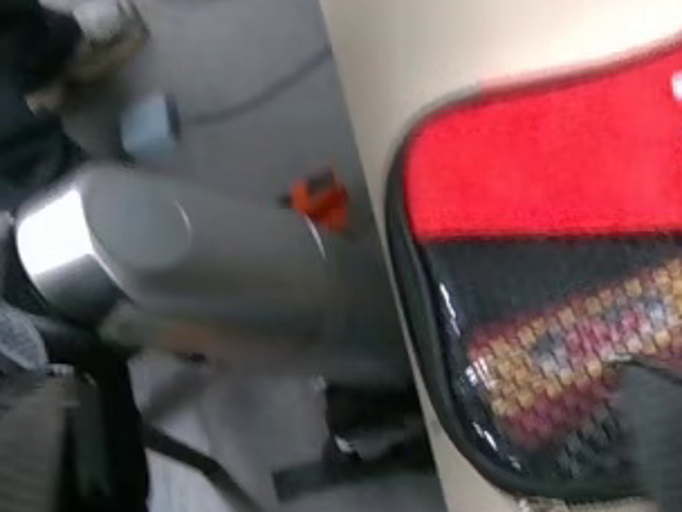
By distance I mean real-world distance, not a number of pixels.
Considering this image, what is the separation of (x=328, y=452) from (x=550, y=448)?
2.522 feet

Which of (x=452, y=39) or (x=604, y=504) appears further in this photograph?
(x=452, y=39)

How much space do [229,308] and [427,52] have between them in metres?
0.206

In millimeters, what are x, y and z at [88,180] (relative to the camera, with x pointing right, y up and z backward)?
(-119, 35, -412)

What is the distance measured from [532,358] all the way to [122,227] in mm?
243

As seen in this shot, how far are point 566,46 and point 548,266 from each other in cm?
8.6

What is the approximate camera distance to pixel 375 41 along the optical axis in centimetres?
29.8

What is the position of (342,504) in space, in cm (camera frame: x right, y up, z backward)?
(0.0, -26.6, -94.1)

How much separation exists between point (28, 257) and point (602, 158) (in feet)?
0.871

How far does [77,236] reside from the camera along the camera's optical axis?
1.297 ft

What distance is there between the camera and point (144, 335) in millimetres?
426

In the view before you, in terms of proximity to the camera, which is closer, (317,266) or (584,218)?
(584,218)

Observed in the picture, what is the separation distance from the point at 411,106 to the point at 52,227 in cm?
19.7

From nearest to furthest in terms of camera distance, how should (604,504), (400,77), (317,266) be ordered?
(604,504), (400,77), (317,266)

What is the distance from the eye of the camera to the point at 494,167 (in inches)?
9.64

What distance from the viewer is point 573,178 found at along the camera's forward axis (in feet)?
0.783

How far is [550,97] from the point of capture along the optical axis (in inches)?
9.84

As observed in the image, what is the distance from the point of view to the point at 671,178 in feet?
0.761

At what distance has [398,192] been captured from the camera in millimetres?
250

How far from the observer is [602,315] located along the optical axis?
0.221 m

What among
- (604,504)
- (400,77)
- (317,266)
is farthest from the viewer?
(317,266)

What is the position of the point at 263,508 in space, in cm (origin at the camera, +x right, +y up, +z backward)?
(-8.6, -28.0, -96.2)
